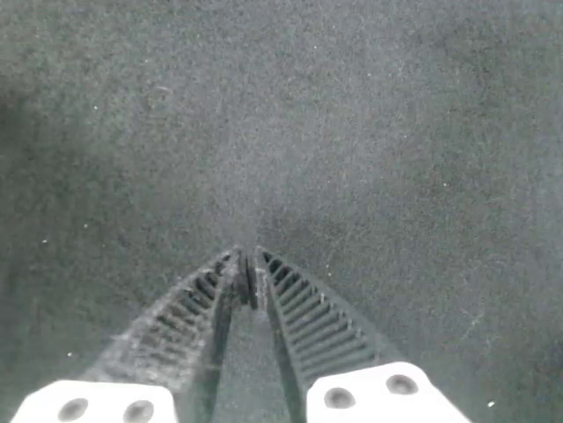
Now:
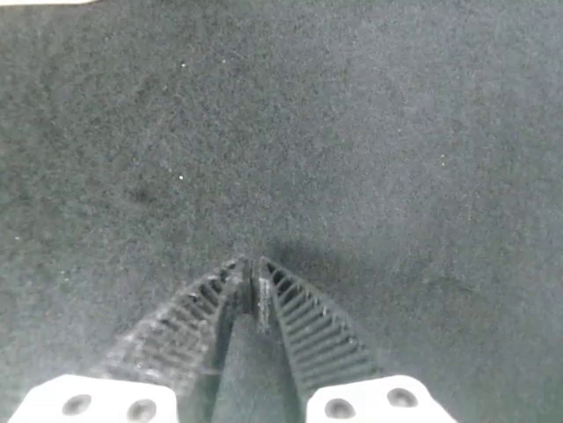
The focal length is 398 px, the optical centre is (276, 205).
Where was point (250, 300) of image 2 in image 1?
moved
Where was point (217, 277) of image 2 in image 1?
on the gripper
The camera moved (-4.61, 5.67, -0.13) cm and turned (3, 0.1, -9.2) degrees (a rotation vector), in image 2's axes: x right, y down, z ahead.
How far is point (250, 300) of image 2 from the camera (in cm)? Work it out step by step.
Match in image 1: it moved, so can't triangulate
Depth ≈ 12.4 cm
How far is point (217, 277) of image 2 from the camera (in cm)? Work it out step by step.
Match in image 1: it moves with the camera, so can't triangulate
Depth ≈ 11.2 cm
